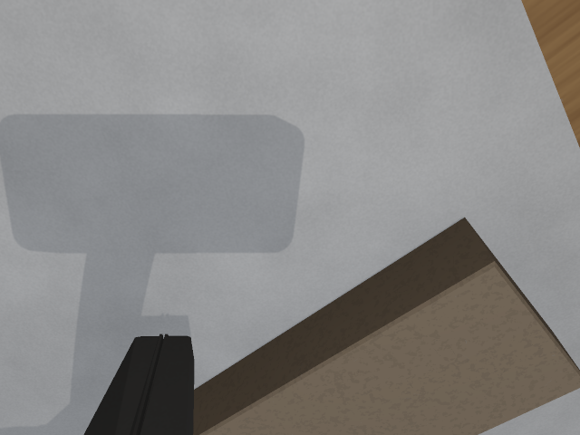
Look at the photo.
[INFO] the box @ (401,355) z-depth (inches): 5.0
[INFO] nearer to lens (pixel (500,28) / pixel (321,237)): pixel (500,28)
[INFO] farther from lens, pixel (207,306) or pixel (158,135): pixel (207,306)
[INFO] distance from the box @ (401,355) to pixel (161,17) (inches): 4.1
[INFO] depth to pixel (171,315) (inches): 5.8
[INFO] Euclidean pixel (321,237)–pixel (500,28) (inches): 2.7
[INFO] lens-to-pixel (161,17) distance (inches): 4.0
